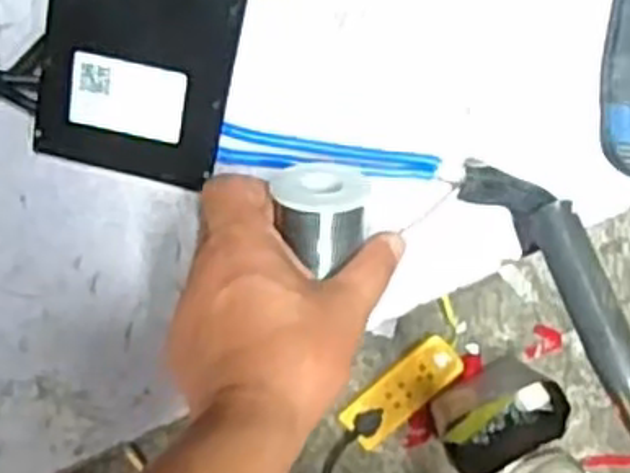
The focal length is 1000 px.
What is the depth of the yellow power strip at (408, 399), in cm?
130.3
